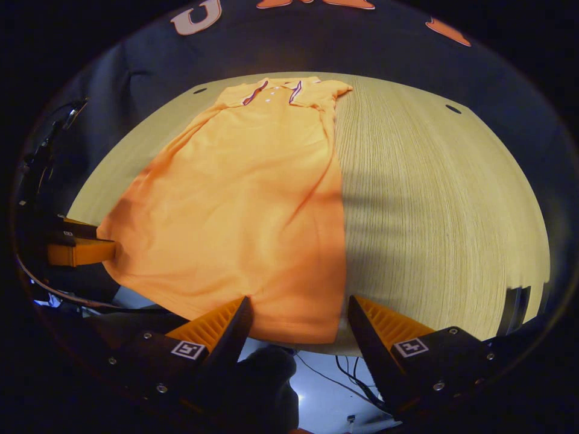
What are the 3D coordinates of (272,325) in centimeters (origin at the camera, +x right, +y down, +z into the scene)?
(-1.3, 8.9, 12.1)

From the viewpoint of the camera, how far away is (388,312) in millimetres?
100

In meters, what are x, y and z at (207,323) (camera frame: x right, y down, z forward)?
(-0.051, 0.074, 0.095)

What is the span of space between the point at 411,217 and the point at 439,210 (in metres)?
0.042

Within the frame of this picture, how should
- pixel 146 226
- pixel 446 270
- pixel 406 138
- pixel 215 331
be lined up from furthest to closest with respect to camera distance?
pixel 406 138
pixel 146 226
pixel 446 270
pixel 215 331

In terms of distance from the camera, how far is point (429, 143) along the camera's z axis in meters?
0.216

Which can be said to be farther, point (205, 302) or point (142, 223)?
point (142, 223)

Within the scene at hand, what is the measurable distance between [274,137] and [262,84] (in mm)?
283

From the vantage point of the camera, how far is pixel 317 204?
0.170 meters

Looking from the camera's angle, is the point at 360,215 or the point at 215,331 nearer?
the point at 215,331

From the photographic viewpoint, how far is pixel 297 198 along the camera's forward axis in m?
0.173

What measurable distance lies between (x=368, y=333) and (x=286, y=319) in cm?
6.0

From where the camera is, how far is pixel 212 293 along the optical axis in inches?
5.31

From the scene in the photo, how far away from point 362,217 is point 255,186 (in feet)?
0.344

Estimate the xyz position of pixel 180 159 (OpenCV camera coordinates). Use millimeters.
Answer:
(-147, -88, 221)

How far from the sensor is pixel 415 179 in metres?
0.180

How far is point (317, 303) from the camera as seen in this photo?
12.6cm

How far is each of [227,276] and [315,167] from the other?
5.66 inches

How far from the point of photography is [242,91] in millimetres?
348

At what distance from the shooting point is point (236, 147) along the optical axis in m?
0.225

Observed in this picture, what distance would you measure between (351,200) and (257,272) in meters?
0.109

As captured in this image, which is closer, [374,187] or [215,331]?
[215,331]

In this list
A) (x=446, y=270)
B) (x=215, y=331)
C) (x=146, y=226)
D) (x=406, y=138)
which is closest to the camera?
(x=215, y=331)
